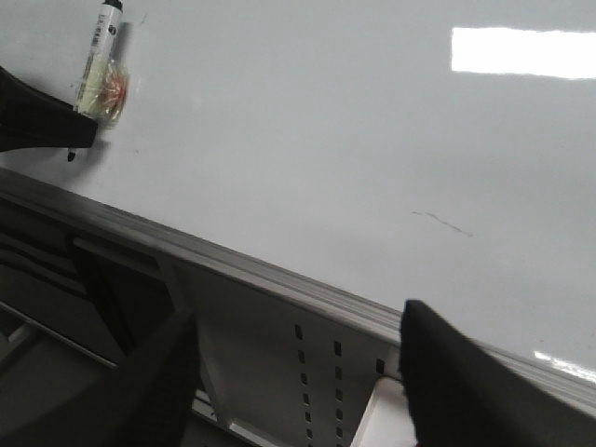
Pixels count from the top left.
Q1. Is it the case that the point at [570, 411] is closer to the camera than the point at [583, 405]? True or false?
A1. true

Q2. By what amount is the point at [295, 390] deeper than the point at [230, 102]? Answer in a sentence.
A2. I'd say 169 mm.

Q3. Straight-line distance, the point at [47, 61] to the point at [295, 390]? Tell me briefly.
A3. Around 406 mm, point to point.

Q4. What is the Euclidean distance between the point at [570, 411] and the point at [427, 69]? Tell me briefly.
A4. Approximately 247 mm.

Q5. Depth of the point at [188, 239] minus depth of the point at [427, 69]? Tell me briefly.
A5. Roughly 48 mm.

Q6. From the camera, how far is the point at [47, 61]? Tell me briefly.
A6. Depth: 409 mm.

